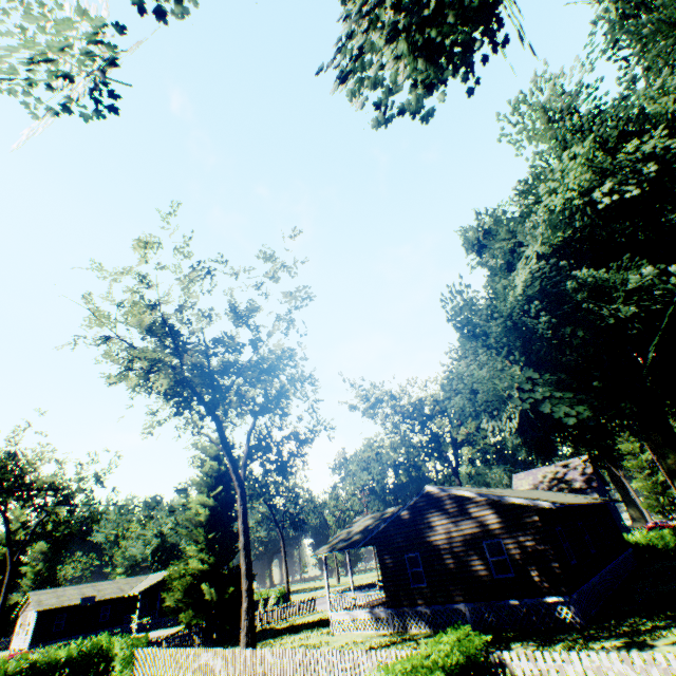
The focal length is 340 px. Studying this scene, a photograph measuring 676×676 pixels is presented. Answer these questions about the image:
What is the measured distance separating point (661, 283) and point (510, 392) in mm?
10838

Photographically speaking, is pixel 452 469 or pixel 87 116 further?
pixel 452 469

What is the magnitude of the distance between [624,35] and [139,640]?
1521 inches

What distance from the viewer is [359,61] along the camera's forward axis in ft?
23.3

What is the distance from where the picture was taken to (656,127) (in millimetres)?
18281

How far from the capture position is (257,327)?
67.4 ft

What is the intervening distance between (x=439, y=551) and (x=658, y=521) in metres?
57.8

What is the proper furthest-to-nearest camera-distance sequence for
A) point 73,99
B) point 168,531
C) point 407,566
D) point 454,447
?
point 168,531
point 454,447
point 407,566
point 73,99

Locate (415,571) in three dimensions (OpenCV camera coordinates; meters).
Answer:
(5.27, 15.89, 22.95)

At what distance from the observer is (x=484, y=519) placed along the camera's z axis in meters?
17.9

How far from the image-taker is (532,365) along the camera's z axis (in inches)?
928

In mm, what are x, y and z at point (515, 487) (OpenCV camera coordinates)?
(28089, 23588, 53344)

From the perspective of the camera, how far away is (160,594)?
4728 centimetres

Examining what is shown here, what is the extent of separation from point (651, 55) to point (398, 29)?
1447 cm

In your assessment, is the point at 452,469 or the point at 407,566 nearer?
the point at 407,566

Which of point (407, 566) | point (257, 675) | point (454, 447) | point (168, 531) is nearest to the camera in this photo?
point (257, 675)

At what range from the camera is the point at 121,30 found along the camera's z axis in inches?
271

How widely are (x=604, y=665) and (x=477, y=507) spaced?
38.0 ft

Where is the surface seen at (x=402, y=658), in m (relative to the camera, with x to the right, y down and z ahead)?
(1.43, 7.05, 7.44)

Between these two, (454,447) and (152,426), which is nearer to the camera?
(152,426)

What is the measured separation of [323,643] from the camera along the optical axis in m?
19.6

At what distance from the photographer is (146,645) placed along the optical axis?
20.6 m

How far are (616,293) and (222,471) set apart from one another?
31.3 metres
